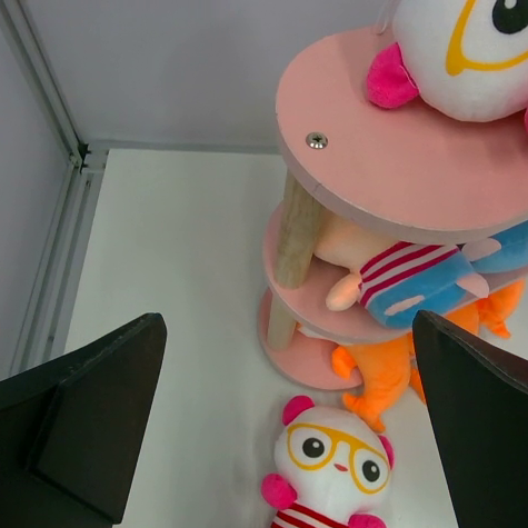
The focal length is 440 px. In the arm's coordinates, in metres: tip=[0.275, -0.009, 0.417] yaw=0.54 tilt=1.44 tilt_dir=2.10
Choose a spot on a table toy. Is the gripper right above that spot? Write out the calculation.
Table toy: pixel (330, 461)
Spot straight below the gripper: (258, 476)
Gap right in the picture ≈ 0.069 m
Gap up in the picture ≈ 0.005 m
Picture right, in the arm's axes = (cos(yaw), sin(yaw)) = (cos(0.54), sin(0.54)) = (0.858, 0.514)
Picture up, in the arm's axes = (-sin(yaw), cos(yaw)) = (-0.514, 0.858)
Move = gap right × picture right + gap up × picture up = 0.069 × (0.858, 0.514) + 0.005 × (-0.514, 0.858) = (0.057, 0.040) m
Goal = tip + move = (0.275, -0.009) + (0.057, 0.040) = (0.332, 0.031) m
Distance to move = √(0.057² + 0.040²) = 0.070 m
Lined up (within 0.02 m)? 0.070 ≥ 0.02, so no
